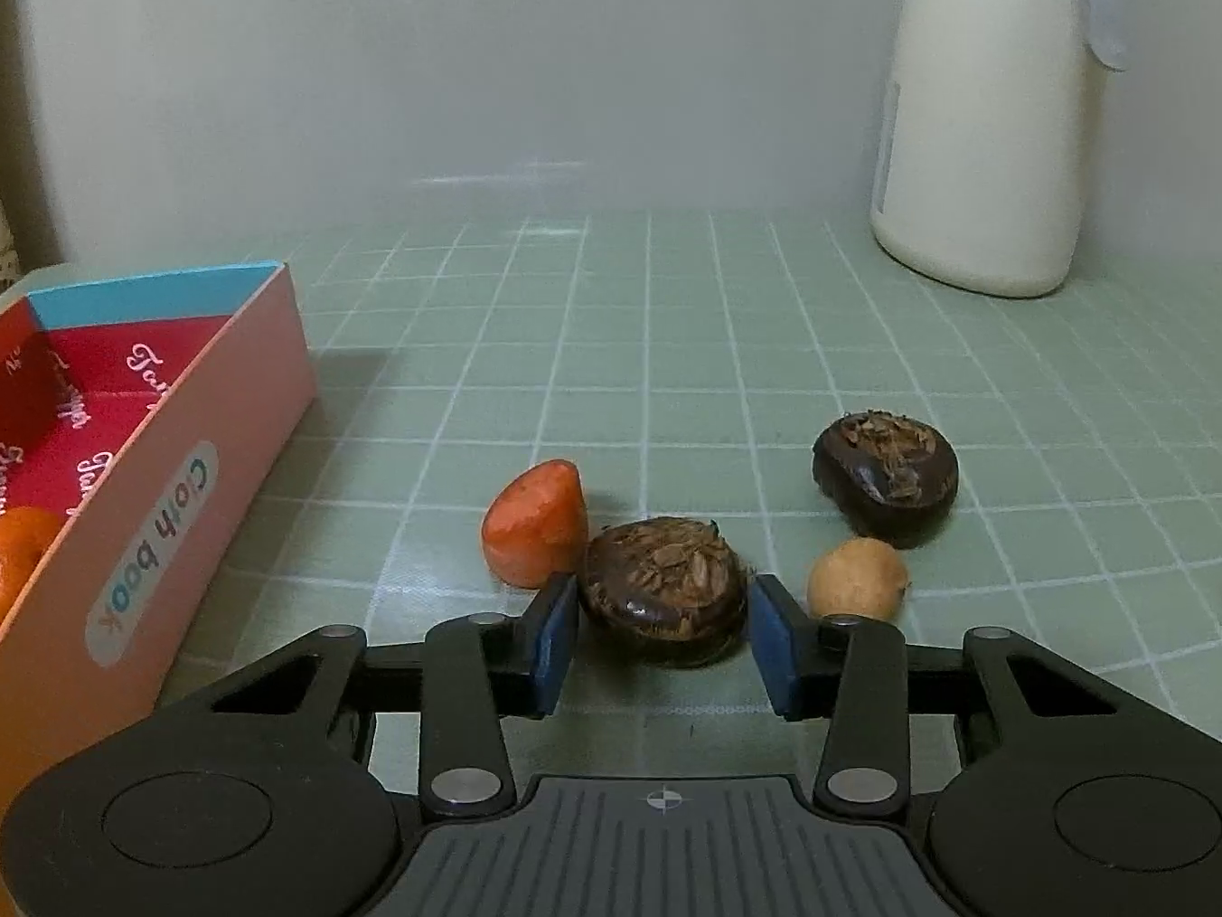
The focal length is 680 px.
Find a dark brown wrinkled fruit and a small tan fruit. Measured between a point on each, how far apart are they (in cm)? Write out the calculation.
Dark brown wrinkled fruit: at (662, 584), depth ≈ 15.0 cm
Small tan fruit: at (863, 576), depth ≈ 15.5 cm
Gap in the image plane ≈ 4.8 cm
Depth gap = 15.5 - 15.0 = 0.5 cm
Total distance = √(gap in the image plane² + depth gap²) = √(4.8² + 0.5²) = 4.8 cm
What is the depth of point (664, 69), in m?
0.401
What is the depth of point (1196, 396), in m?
0.270
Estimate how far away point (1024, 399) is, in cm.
26.3
